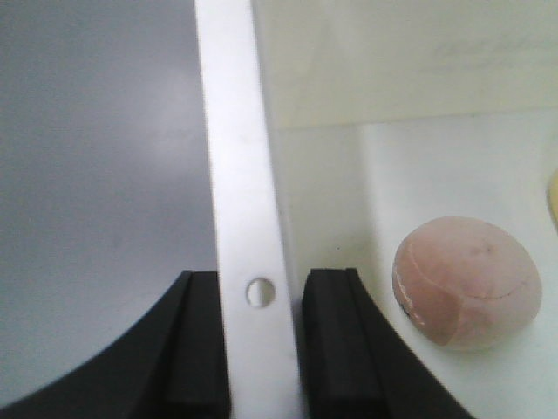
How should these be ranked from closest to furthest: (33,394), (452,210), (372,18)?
(33,394)
(372,18)
(452,210)

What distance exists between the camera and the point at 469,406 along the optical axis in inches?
10.90

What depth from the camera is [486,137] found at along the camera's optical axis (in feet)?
1.163

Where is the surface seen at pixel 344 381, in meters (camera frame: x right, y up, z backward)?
(0.013, -0.032, -0.073)

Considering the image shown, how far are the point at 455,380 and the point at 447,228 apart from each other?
102 mm

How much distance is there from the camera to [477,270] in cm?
24.4

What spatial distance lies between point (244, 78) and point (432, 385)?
0.234 ft

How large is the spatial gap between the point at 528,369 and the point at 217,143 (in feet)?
0.954

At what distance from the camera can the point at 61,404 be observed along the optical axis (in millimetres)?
63

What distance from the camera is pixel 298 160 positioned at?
1.125 ft

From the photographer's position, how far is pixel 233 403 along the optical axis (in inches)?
3.03

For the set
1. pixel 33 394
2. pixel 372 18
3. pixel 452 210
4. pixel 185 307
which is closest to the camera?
pixel 33 394

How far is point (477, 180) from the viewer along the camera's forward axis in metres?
0.338

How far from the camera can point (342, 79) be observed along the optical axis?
281 mm

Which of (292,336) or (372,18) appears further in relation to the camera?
(372,18)

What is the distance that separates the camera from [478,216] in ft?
1.073

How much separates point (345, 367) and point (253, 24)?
0.077 metres

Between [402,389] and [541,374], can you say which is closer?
[402,389]

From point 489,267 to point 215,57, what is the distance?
212 millimetres

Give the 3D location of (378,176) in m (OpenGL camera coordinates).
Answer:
(0.086, 0.011, -0.336)

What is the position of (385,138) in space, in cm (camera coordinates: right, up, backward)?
(9.5, 4.2, -35.0)

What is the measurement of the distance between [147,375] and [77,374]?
13 millimetres

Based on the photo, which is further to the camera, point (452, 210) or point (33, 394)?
point (452, 210)
